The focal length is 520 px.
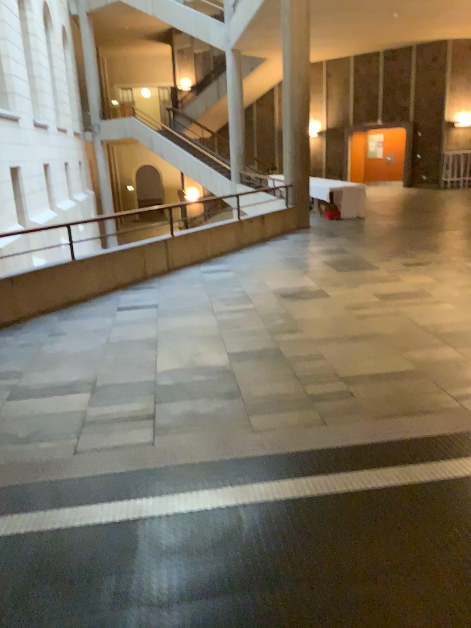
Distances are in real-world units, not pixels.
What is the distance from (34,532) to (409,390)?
2.47 m

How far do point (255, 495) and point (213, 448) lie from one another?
508mm

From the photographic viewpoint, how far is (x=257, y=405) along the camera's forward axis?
3.46 m

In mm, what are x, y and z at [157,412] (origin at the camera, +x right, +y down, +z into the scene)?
(-509, 690, 3424)

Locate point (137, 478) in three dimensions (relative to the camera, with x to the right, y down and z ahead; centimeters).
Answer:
(-51, 89, 271)

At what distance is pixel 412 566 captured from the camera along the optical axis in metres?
1.99

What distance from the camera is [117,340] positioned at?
472 centimetres

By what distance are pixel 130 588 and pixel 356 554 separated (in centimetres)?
88

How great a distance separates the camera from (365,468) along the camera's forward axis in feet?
8.73

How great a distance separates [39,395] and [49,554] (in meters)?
1.75

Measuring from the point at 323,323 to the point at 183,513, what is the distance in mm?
2804

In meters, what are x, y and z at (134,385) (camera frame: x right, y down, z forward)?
(-0.73, 0.58, 3.84)

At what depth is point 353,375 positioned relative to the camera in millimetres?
3830

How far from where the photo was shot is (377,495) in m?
2.44

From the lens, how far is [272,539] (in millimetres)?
2186

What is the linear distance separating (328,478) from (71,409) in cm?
183

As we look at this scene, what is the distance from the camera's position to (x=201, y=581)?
1972 millimetres

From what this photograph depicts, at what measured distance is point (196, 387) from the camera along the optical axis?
376 cm
